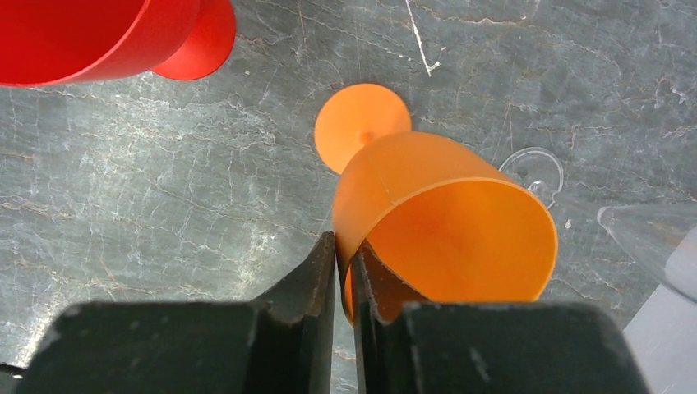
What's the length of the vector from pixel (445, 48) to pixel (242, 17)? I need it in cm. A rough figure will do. 15 cm
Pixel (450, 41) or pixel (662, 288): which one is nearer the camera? Pixel (450, 41)
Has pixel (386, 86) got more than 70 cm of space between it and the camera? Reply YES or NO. NO
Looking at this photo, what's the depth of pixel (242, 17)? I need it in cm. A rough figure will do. 24 cm
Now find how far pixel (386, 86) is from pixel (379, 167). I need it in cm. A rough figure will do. 16 cm
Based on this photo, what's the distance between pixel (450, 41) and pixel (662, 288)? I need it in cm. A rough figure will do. 37 cm
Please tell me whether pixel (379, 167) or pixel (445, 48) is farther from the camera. Pixel (445, 48)
